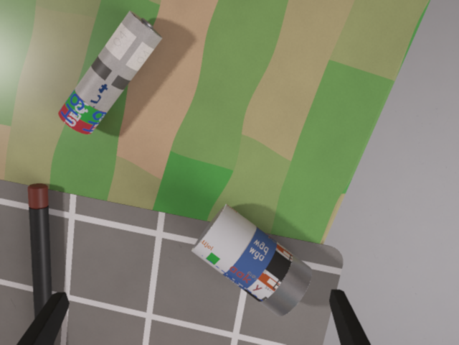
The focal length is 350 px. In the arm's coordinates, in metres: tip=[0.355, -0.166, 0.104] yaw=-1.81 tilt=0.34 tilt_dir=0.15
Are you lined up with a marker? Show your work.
Marker: pixel (39, 244)
Going straight down, the gripper lands at: (228, 220)
Gap right in the picture: about -0.123 m
Gap up in the picture: about -0.026 m
Picture right, in the arm's axes = (cos(yaw), sin(yaw)) = (cos(-1.81), sin(-1.81)) = (-0.237, -0.972)
Picture up, in the arm's axes = (-sin(yaw), cos(yaw)) = (0.972, -0.237)
Move = gap right * picture right + gap up * picture up = -0.123 * (-0.237, -0.972) + (-0.026) * (0.972, -0.237) = (0.004, 0.126) m
Goal = tip + move = (0.355, -0.166) + (0.004, 0.126) = (0.359, -0.040) m
Distance to move = sqrt(0.004^2 + 0.126^2) = 0.126 m
Lined up (within 0.02 m)? 0.126 >= 0.02, so no
